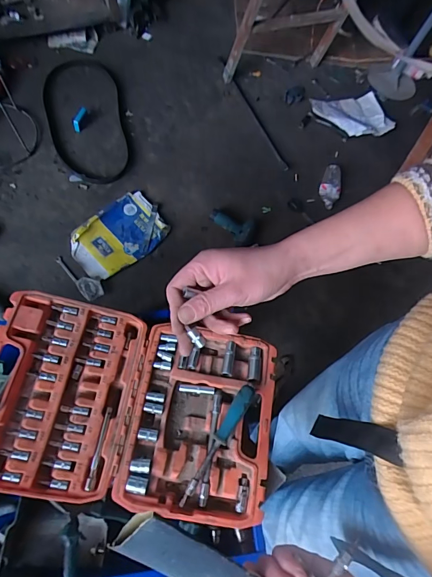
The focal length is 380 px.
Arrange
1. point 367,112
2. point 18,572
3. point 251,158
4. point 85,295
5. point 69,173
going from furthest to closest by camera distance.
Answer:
point 367,112, point 251,158, point 69,173, point 85,295, point 18,572

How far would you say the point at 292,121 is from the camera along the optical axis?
5.515ft

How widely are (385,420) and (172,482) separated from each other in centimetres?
28.2

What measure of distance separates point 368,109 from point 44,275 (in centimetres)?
158.6

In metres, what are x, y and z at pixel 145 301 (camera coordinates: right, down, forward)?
(-0.236, 0.044, 1.268)

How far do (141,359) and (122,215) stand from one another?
923mm

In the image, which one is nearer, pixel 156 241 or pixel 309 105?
pixel 156 241

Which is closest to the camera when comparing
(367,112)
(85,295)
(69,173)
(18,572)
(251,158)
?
(18,572)

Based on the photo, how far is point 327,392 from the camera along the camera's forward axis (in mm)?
605

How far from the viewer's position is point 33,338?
50.6 centimetres

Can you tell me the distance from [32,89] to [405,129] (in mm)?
1613

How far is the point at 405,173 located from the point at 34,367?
493 millimetres

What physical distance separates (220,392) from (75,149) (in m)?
1.181

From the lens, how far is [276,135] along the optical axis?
1642mm

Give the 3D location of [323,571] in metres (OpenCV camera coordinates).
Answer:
(0.099, 0.263, 0.351)

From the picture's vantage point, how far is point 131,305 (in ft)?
4.127

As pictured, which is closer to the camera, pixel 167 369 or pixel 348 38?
pixel 167 369

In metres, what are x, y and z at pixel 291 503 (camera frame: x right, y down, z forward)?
(0.138, 0.392, 0.689)

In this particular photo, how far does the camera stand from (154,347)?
0.542 meters

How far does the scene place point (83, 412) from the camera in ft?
1.611

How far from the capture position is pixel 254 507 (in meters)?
0.477

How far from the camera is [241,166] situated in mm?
1548

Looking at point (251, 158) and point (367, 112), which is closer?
point (251, 158)
